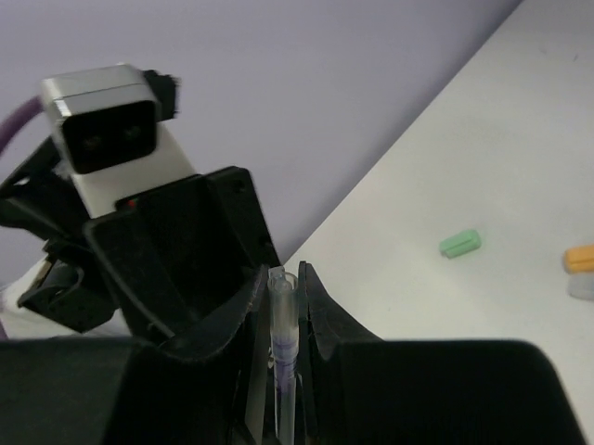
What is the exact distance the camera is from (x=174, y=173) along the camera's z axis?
19.1 centimetres

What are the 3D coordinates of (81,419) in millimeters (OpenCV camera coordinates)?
(-18, 16, 30)

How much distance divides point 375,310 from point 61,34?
56.3 centimetres

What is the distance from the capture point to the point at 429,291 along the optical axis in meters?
0.45

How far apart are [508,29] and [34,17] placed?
69.9 centimetres

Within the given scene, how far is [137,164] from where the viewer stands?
0.599ft

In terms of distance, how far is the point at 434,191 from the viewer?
527mm

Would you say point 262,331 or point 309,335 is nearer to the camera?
point 309,335

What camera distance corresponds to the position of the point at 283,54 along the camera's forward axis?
57.7cm

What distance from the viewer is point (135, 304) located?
162mm

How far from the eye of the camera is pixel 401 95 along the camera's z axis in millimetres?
657

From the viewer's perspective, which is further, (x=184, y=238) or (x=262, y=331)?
(x=184, y=238)

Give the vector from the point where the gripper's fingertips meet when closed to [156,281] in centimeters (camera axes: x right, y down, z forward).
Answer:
(-5.8, 0.6, 1.3)

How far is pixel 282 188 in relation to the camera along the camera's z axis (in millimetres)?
689

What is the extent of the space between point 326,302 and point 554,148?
0.45 m

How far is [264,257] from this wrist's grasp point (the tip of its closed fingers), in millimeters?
43

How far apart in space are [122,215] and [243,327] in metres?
0.10

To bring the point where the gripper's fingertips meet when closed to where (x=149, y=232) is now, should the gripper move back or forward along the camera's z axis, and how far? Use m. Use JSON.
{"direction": "forward", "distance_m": 0.025}

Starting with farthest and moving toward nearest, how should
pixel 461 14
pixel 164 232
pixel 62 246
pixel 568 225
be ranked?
1. pixel 461 14
2. pixel 568 225
3. pixel 62 246
4. pixel 164 232

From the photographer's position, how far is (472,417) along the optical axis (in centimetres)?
2.9

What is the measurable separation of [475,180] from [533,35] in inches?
10.29

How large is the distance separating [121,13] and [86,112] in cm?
45.7

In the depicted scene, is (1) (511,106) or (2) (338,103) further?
(2) (338,103)

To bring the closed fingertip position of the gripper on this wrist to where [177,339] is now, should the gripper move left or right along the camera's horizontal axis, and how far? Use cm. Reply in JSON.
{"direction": "left", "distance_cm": 2.0}

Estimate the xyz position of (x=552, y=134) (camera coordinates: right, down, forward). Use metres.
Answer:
(0.303, -0.108, 0.432)

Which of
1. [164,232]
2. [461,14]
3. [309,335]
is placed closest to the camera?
[309,335]

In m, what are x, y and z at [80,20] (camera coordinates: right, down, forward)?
(-0.293, -0.275, 0.487)
